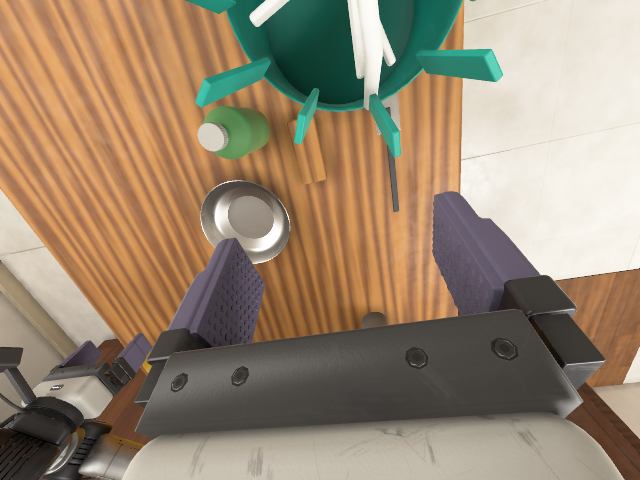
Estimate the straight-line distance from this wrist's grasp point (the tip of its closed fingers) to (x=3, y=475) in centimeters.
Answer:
45.2

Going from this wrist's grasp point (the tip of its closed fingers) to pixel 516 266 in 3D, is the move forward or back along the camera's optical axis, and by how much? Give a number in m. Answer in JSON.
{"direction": "back", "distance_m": 0.058}

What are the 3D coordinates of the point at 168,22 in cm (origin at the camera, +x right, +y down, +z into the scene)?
(-29.4, -42.3, 49.4)

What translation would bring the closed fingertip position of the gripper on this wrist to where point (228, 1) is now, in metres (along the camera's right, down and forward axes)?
(-0.111, -0.271, 0.155)

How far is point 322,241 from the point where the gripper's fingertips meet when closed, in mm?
563

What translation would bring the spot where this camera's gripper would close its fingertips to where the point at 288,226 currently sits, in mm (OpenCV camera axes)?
(-86, -36, 492)

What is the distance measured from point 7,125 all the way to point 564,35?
1870mm

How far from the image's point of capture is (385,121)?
0.851 feet

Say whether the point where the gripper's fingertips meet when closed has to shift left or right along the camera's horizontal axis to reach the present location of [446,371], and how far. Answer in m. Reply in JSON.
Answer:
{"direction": "right", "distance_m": 0.018}

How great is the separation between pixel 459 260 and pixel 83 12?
0.787m

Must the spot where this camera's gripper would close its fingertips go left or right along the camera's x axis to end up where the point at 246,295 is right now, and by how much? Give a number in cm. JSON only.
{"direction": "left", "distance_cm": 4.5}

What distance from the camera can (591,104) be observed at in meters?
1.141

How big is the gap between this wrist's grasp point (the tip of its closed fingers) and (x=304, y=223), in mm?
545

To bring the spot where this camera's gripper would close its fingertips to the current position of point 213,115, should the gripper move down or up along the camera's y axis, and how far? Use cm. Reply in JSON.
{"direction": "up", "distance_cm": 20.5}

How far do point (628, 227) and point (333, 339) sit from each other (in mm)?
2144

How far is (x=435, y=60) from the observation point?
0.280 metres

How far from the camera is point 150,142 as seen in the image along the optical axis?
595mm

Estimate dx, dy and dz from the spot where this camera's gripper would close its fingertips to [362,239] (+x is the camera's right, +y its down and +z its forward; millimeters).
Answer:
(106, -4, 555)

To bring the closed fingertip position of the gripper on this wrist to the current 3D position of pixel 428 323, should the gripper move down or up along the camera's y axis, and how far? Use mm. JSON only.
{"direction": "down", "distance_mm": 17}

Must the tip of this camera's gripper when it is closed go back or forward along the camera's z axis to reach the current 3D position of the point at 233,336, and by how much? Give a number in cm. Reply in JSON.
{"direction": "back", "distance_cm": 2.2}
